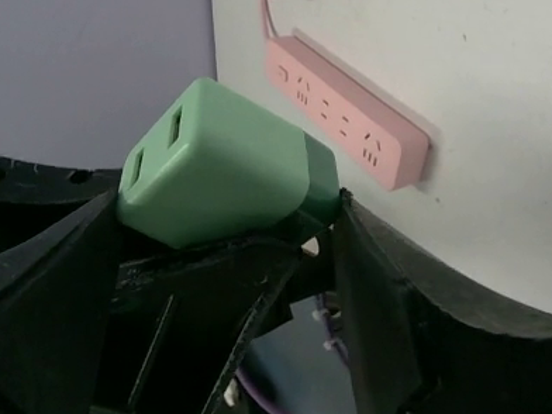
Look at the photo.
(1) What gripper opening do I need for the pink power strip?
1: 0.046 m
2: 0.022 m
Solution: 1: 0.046 m
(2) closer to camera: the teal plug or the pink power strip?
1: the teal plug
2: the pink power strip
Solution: 1: the teal plug
